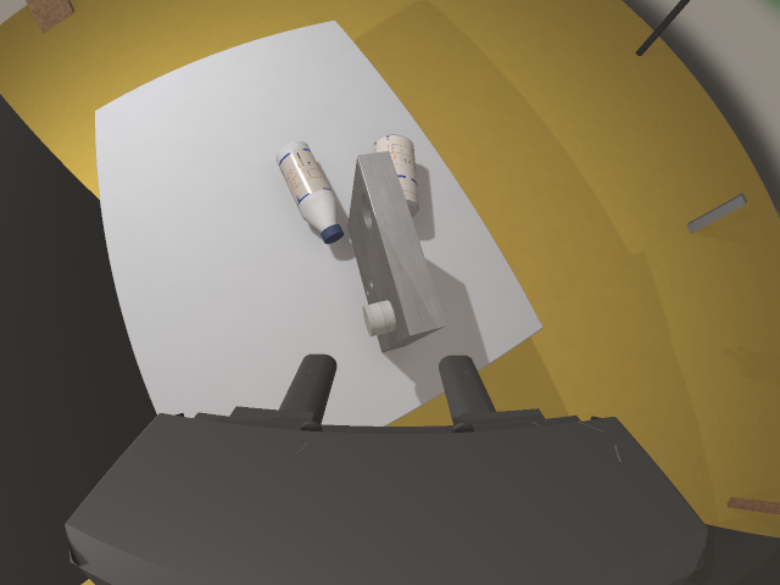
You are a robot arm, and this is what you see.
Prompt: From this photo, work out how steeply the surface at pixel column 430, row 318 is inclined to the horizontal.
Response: 0°.

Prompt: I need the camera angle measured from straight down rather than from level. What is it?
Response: 17°.

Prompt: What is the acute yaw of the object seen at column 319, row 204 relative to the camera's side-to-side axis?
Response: 62°.

